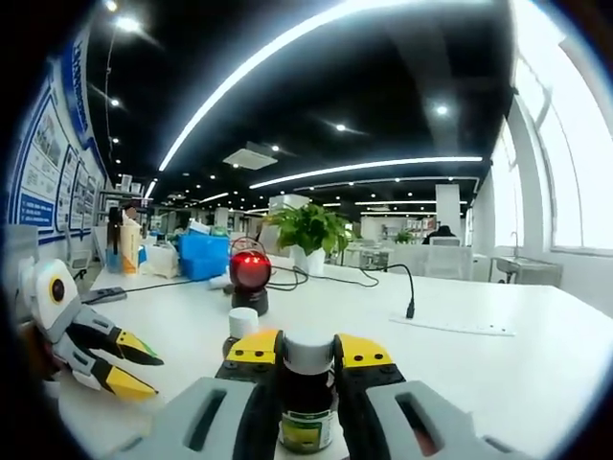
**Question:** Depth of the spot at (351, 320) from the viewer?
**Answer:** 40 cm

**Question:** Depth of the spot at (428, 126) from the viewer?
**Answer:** 252 cm

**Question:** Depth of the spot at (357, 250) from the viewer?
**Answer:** 412 cm

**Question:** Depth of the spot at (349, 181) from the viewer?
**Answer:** 482 cm

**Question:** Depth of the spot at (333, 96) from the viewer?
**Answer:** 229 cm

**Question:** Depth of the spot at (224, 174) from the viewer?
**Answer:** 482 cm

